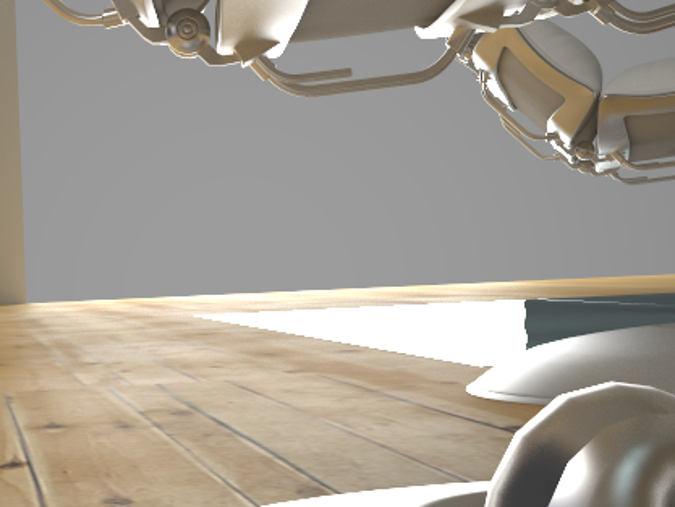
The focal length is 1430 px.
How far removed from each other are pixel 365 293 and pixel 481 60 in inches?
183

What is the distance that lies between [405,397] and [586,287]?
426 centimetres

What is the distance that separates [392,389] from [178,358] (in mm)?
762

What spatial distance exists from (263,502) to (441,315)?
110 inches

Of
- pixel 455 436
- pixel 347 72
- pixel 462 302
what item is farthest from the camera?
pixel 462 302

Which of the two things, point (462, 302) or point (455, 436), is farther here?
point (462, 302)

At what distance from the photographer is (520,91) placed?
1.49m

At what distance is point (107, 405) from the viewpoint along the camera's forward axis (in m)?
1.62

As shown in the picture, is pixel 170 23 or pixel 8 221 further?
pixel 8 221

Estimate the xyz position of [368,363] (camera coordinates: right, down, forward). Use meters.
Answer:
(0.04, 0.16, 2.13)

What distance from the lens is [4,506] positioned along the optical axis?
3.13ft

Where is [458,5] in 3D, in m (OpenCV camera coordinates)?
(0.05, -0.10, 0.60)

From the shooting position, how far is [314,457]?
1143mm

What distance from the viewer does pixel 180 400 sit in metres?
1.65

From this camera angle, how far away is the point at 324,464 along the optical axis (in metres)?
1.11

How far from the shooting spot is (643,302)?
405 centimetres

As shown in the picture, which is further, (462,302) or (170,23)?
(462,302)

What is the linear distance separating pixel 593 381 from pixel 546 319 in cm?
179

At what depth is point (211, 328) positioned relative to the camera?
348cm

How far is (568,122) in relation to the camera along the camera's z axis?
4.68 feet

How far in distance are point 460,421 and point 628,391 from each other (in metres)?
0.87

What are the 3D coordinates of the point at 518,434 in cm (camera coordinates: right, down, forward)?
(6, 6, 50)

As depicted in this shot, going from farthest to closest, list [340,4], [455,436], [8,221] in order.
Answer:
[8,221] → [455,436] → [340,4]
